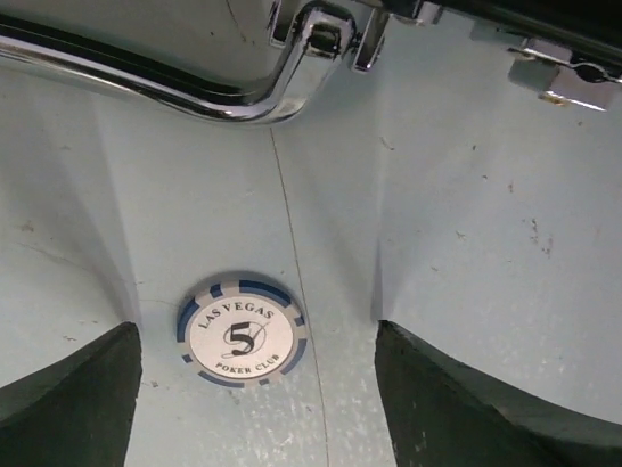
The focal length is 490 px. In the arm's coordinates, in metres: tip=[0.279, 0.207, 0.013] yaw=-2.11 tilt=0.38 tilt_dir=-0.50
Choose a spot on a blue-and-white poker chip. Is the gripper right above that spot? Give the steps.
Blue-and-white poker chip: at (243, 336)
Going straight down, the gripper lands at: (257, 328)
Error right in the picture ≈ -0.004 m
Error up in the picture ≈ -0.003 m
Picture right, in the arm's axes = (cos(yaw), sin(yaw)) = (cos(-2.11), sin(-2.11)) = (-0.513, -0.858)
Picture up, in the arm's axes = (-sin(yaw), cos(yaw)) = (0.858, -0.513)
Move = error right × picture right + error up × picture up = -0.004 × (-0.513, -0.858) + (-0.003) × (0.858, -0.513) = (-0.001, 0.005) m
Goal = tip + move = (0.279, 0.207) + (-0.001, 0.005) = (0.278, 0.212) m
Distance to move = √((-0.001)² + 0.005²) = 0.005 m
Lined up (within 0.02 m)? 0.005 < 0.02, so yes
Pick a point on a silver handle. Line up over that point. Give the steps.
Silver handle: at (29, 46)
Going straight down, the gripper lands at: (257, 328)
Error right in the picture ≈ -0.048 m
Error up in the picture ≈ 0.080 m
Picture right, in the arm's axes = (cos(yaw), sin(yaw)) = (cos(-2.11), sin(-2.11)) = (-0.513, -0.858)
Picture up, in the arm's axes = (-sin(yaw), cos(yaw)) = (0.858, -0.513)
Move = error right × picture right + error up × picture up = -0.048 × (-0.513, -0.858) + 0.080 × (0.858, -0.513) = (0.093, 0.000) m
Goal = tip + move = (0.279, 0.207) + (0.093, 0.000) = (0.372, 0.207) m
Distance to move = √(0.093² + 0.000²) = 0.093 m
Already lined up (within 0.02 m)? 0.093 ≥ 0.02, so no
